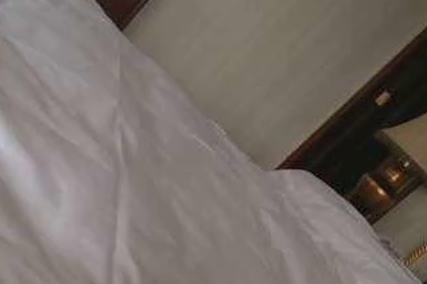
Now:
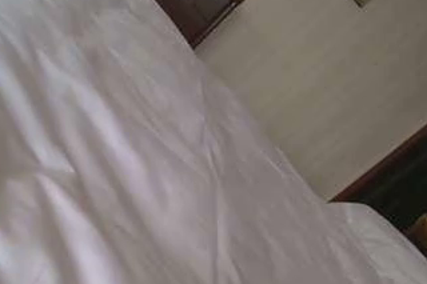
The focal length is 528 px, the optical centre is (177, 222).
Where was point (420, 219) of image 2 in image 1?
[362, 179]
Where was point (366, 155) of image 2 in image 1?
[309, 119]
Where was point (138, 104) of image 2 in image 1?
[37, 96]
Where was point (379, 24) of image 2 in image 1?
out of view
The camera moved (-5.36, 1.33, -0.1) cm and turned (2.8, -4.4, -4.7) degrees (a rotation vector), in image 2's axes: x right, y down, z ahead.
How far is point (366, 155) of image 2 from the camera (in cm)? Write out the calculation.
In image 1: (309, 119)
Lens distortion: small
Without the rotation = (309, 119) rotated by (-2.8, 4.4, 4.7) degrees = (359, 156)
Disparity in x = 359 − 366 = -7 px, too small to triangulate
Estimated depth ≈ 374.6 cm
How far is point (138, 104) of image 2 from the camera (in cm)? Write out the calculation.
In image 1: (37, 96)
Lens distortion: small
Without the rotation = (37, 96) rotated by (-2.8, 4.4, 4.7) degrees = (90, 116)
Disparity in x = 90 − 138 = -48 px
Pixels from centre = 90 − 177 = -87 px
Depth = (focal length × move right − pixels from centre × move ahead) / disparity = (528 × (-5.36) − (-87) × (-0.1)) / (-48) = (-2830.08 − 8.7) / (-48) = -2838.78 / (-48) = 59.1 cm
